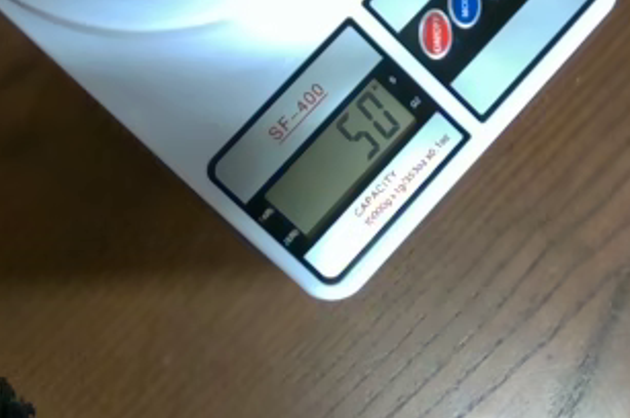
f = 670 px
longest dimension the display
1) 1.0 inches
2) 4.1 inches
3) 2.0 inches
3
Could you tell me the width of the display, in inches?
0.7 inches
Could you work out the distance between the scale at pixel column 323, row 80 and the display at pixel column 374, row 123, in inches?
0.8 inches
